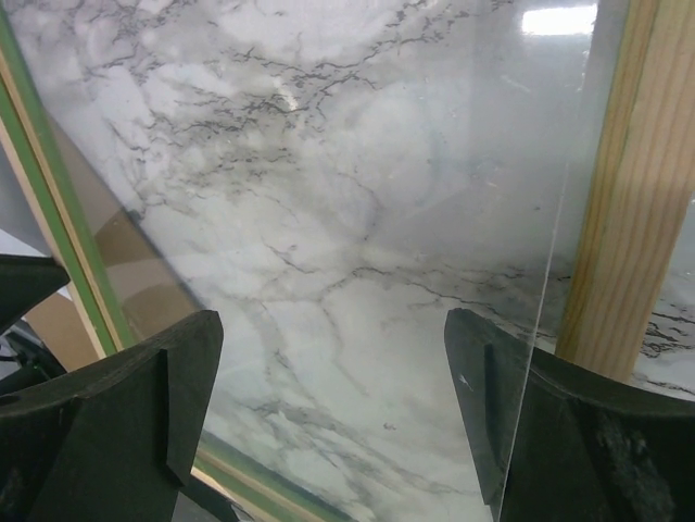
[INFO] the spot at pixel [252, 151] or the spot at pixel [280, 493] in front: The spot at pixel [252, 151]
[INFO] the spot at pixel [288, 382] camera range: 24.9 centimetres
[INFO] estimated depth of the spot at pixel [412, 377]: 19.3 centimetres
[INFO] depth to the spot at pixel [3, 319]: 26.8 centimetres
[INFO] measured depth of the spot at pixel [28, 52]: 23.5 centimetres
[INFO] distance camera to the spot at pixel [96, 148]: 24.4 centimetres
